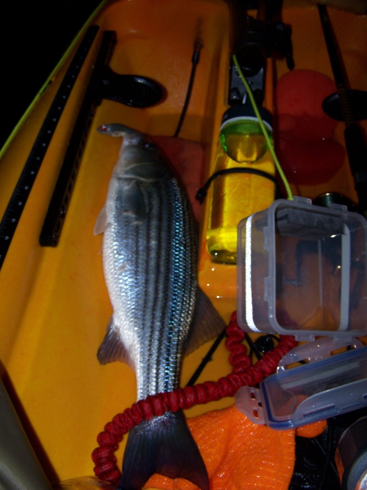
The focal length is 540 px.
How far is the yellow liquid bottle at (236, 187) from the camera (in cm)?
73.9
